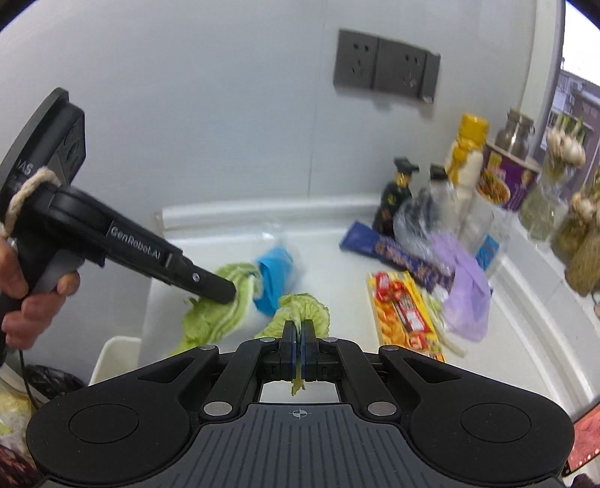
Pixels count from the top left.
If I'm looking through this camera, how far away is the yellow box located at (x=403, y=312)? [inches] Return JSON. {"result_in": 13.3}
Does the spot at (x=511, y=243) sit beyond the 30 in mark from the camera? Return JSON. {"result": false}
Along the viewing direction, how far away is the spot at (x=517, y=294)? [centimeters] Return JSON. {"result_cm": 35.2}
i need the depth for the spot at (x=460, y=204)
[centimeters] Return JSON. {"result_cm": 41.3}
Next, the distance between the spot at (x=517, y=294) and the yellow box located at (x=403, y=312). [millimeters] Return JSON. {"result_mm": 217}
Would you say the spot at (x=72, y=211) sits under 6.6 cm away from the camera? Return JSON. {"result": false}
